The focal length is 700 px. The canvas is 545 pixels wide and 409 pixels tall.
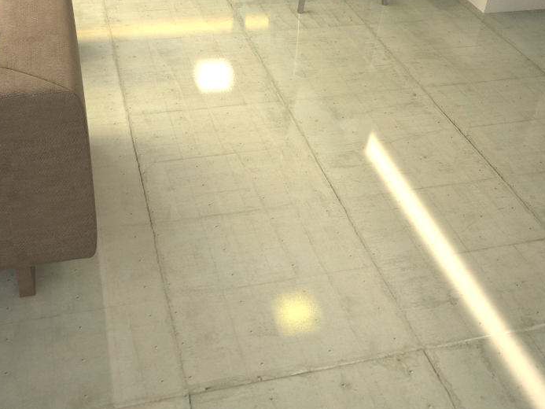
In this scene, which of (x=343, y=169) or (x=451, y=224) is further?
(x=343, y=169)

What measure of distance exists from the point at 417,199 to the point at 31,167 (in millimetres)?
1221

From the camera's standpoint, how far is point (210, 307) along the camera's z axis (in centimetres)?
183

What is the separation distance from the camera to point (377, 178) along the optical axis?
2.29m

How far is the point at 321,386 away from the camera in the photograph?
1.67m

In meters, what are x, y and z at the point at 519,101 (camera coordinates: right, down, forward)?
(0.97, -0.41, 2.74)

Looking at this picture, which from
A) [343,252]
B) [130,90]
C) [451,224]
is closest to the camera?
[343,252]

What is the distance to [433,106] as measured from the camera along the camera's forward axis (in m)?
2.66

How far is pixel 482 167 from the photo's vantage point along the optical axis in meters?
2.38

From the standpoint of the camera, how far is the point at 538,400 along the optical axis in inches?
66.7

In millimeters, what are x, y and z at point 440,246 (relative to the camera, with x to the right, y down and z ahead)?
(486, 119, 2067)

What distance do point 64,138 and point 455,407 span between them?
1.07 m

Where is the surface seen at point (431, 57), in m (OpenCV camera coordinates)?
(0.69, -0.64, 2.98)

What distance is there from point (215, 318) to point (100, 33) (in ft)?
5.40

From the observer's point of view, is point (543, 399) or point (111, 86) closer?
point (543, 399)

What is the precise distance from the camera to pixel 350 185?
226cm

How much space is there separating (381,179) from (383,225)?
0.73ft

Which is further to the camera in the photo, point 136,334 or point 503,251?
point 503,251

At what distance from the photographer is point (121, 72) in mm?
2695

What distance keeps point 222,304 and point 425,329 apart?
518 millimetres

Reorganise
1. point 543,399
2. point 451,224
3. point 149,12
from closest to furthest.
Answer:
point 543,399
point 451,224
point 149,12

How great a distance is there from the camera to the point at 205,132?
242 cm

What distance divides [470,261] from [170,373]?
0.91 m
